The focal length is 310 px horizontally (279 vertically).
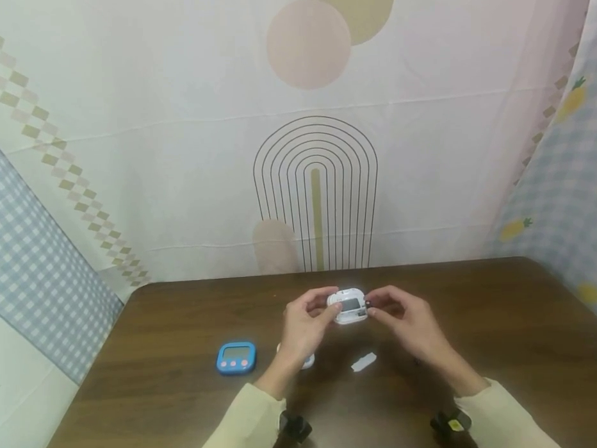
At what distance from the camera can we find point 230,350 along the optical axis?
0.58 meters

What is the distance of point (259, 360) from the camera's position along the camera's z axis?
571mm

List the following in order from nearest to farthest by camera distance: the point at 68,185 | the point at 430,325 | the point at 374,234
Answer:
1. the point at 430,325
2. the point at 68,185
3. the point at 374,234

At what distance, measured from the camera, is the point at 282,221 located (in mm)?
665

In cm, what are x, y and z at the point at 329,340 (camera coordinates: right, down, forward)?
(6.0, 24.9, 58.9)

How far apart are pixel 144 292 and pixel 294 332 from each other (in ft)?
1.53

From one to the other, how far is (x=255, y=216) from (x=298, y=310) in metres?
0.26

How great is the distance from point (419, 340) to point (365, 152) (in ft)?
1.19

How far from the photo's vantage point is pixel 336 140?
21.95 inches

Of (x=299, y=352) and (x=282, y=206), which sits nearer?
(x=299, y=352)

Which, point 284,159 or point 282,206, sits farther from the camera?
point 282,206

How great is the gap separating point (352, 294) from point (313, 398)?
209 mm

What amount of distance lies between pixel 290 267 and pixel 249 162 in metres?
0.32

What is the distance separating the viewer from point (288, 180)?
60.5 centimetres

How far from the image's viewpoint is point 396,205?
64.6 cm

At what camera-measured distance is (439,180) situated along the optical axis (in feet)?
2.00

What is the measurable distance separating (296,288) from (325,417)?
316 millimetres

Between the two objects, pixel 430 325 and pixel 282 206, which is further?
pixel 282 206

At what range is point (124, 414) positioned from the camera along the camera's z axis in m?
0.51

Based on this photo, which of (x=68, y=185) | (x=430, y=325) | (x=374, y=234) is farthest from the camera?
(x=374, y=234)

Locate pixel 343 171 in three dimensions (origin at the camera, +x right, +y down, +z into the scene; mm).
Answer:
(88, -114, 602)

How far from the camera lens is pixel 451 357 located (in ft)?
1.33

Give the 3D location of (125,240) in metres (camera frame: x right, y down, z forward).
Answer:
(-0.358, 0.037, 0.641)
